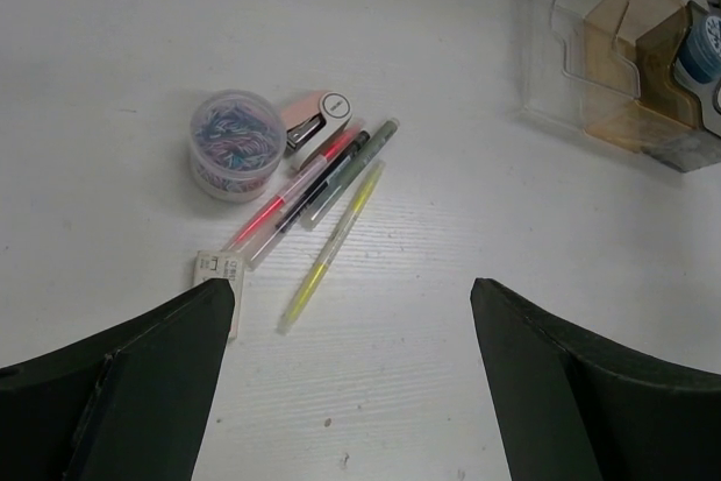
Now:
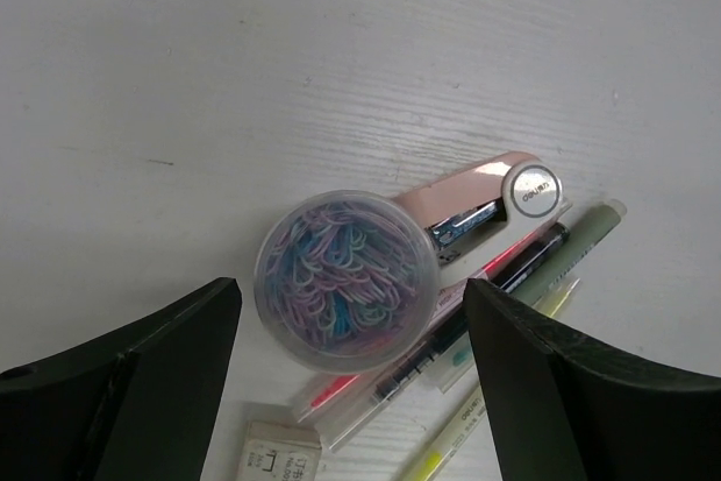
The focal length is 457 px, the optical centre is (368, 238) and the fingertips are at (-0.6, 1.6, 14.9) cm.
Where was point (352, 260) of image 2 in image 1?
[241, 128]
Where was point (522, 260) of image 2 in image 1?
[347, 150]
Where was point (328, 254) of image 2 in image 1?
[228, 125]
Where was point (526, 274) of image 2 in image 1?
[349, 156]
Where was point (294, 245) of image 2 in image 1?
[210, 121]
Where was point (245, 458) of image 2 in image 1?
[198, 263]
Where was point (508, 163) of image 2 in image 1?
[320, 93]
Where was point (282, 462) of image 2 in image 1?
[221, 264]
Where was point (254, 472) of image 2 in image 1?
[204, 271]
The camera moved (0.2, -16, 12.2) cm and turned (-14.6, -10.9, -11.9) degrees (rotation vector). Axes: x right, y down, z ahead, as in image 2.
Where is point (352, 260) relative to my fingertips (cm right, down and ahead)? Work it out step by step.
Same point in image 1: (241, 128)
Lens distortion: small
With the camera's turn undone = (241, 128) rotated by (14.6, 10.9, 11.9) degrees = (362, -18)
Parallax in y = -18 − 260 = -278 px
Pixels from centre = -18 − 238 = -256 px
Depth = (focal length × move down − pixels from centre × move ahead) / parallax = (457 × (-16) − (-256) × 12.2) / (-278) = (-7312 − (-3123.2)) / (-278) = -4188.8 / (-278) = 15.1 cm
Right of the camera = (x − centre x) × depth / focal length = (352 − 368) × 15.1 / 457 = -0.5 cm
Down from the camera = (y − centre y) × depth / focal length = (260 − 238) × 15.1 / 457 = 0.7 cm
Offset = (right, down, depth) − fingertips = (-0.5, 0.7, 15.1) − (-0.6, 1.6, 14.9) = (0.1, -0.9, 0.2) cm
Would closing now pinch that exact spot? maybe
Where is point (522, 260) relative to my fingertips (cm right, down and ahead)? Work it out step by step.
Same point in image 1: (347, 150)
Lens distortion: small
With the camera's turn undone = (347, 150) rotated by (14.6, 10.9, 11.9) degrees = (470, 25)
Parallax in y = 25 − 260 = -235 px
Pixels from centre = 25 − 238 = -213 px
Depth = (focal length × move down − pixels from centre × move ahead) / parallax = (457 × (-16) − (-213) × 12.2) / (-235) = (-7312 − (-2598.6)) / (-235) = -4713.4 / (-235) = 20.1 cm
Right of the camera = (x − centre x) × depth / focal length = (522 − 368) × 20.1 / 457 = 6.8 cm
Down from the camera = (y − centre y) × depth / focal length = (260 − 238) × 20.1 / 457 = 1.0 cm
Offset = (right, down, depth) − fingertips = (6.8, 1.0, 20.1) − (-0.6, 1.6, 14.9) = (7.4, -0.6, 5.2) cm
Would closing now pinch that exact spot? no
